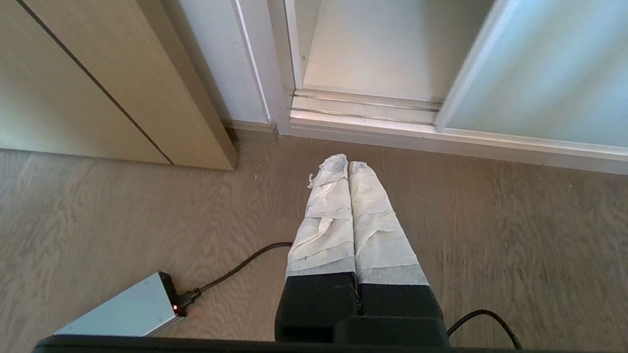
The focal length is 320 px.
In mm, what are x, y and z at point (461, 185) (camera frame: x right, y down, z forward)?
(354, 10, 771)

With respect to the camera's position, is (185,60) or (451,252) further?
(451,252)

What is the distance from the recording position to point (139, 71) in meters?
0.471

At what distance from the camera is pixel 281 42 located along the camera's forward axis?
0.615 metres

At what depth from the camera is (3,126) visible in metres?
0.690

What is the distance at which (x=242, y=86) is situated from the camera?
654 millimetres

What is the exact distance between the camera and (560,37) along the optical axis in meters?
0.497

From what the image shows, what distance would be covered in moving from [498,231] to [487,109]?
0.910 feet

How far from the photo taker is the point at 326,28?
894 millimetres

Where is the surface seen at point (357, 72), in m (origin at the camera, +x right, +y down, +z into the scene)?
(0.110, -0.284, 0.832)

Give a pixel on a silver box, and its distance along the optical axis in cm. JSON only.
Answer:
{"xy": [122, 309], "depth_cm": 62.0}

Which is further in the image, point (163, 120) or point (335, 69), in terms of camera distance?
point (335, 69)

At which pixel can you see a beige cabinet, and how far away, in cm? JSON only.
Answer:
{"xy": [97, 88], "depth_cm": 52.0}

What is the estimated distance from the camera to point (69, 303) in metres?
0.672

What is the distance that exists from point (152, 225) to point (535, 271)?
0.860m

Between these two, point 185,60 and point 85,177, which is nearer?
point 185,60

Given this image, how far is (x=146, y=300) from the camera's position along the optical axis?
0.625m

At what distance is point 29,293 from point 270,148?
614 millimetres

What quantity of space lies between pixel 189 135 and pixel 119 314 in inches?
14.68
